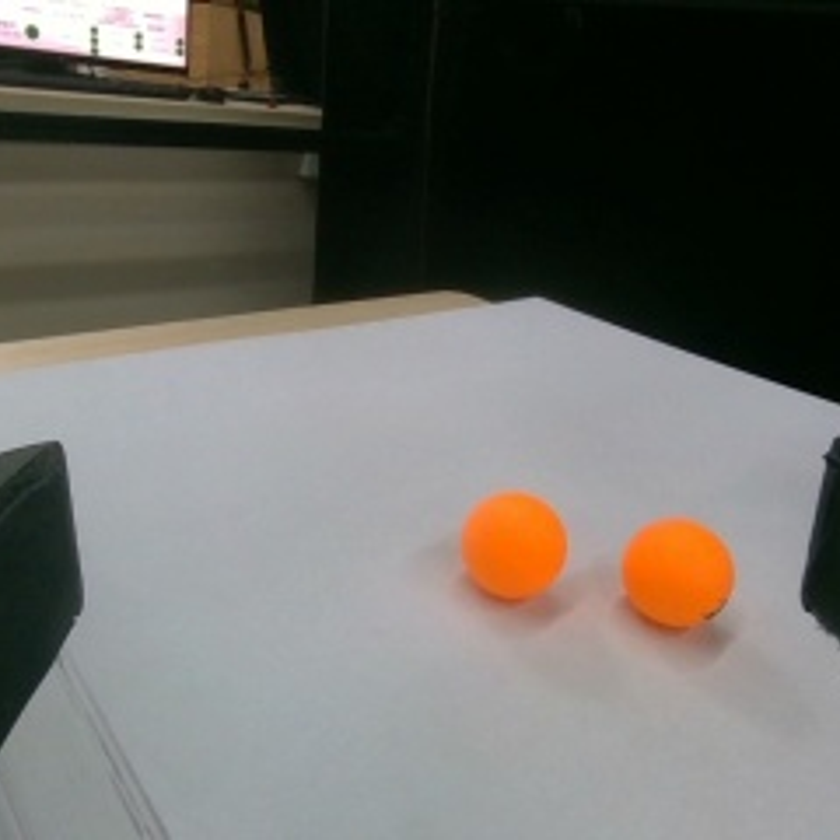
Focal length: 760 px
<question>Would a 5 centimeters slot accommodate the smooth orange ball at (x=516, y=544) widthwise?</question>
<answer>Yes</answer>
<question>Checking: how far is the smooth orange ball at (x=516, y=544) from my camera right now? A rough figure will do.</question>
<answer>27 centimeters or so.</answer>
